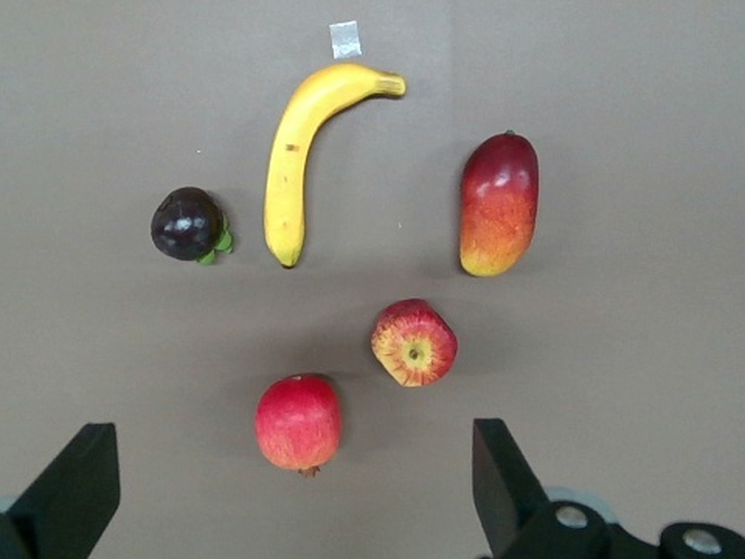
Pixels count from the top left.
Aiming the tool tip at the banana without moving forward requires 1.3 centimetres to the right and 13.3 centimetres up.
In the pointing direction, the distance still to close between the jaws and the banana is 34.1 centimetres.
The gap from the gripper tips to the pomegranate is around 35.4 centimetres.
